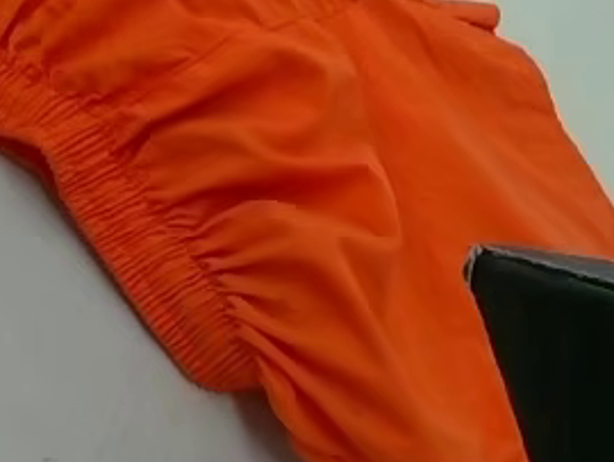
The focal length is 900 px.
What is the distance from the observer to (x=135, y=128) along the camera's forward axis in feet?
0.850

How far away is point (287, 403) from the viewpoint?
0.814 feet

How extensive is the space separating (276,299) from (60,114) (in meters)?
0.083

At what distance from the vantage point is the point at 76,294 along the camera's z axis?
25.4cm

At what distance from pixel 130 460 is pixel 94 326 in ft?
0.132

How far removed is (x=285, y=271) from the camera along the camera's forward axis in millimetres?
255

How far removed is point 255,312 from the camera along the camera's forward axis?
253 millimetres

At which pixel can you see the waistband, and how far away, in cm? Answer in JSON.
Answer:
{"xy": [105, 165], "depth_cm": 25.7}

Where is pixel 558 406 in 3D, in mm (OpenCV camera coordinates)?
(23, 16, 89)

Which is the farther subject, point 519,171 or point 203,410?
point 519,171

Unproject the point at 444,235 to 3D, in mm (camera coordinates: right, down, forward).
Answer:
(47, 1, 331)

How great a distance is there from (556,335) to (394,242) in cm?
18.9

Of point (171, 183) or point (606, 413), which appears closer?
point (606, 413)

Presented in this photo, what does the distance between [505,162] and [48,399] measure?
21.4 centimetres

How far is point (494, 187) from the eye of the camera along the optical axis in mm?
349

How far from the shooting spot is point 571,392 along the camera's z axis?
0.284 feet

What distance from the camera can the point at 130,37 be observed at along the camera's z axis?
26.9 centimetres
